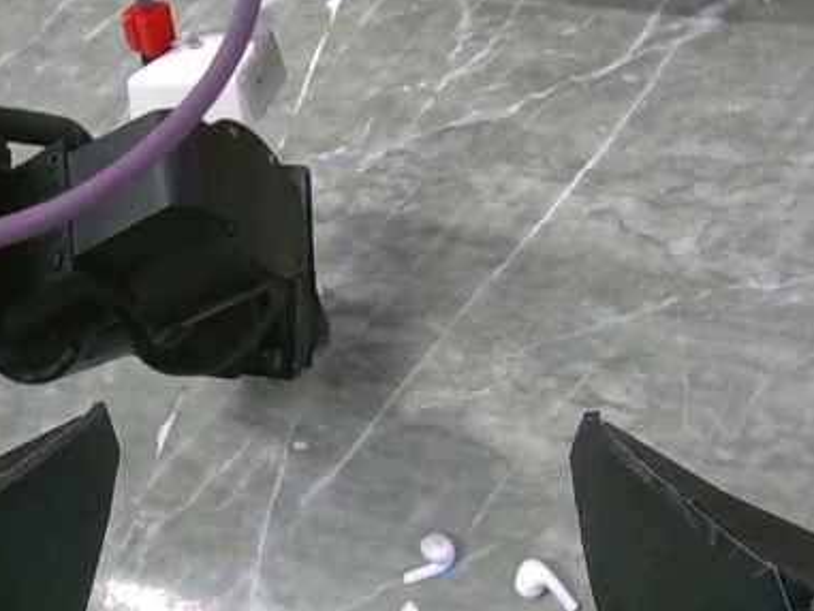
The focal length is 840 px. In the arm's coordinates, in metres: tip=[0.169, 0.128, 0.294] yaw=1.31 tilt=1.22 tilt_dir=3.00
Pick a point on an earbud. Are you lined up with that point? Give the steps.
Earbud: pixel (434, 547)
Where the gripper would land if it went straight down: (556, 555)
Offset right in the image ≈ -0.058 m
Offset up in the image ≈ 0.004 m
Image right, in the arm's axes = (cos(yaw), sin(yaw)) = (cos(1.31), sin(1.31)) = (0.258, 0.966)
Image up, in the arm's axes = (-sin(yaw), cos(yaw)) = (-0.966, 0.258)
Move = offset right × image right + offset up × image up = -0.058 × (0.258, 0.966) + 0.004 × (-0.966, 0.258) = (-0.019, -0.055) m
New position = tip + move = (0.169, 0.128) + (-0.019, -0.055) = (0.150, 0.073) m
Distance to move = √((-0.019)² + (-0.055)²) = 0.058 m
Lined up (within 0.02 m)? 0.058 ≥ 0.02, so no
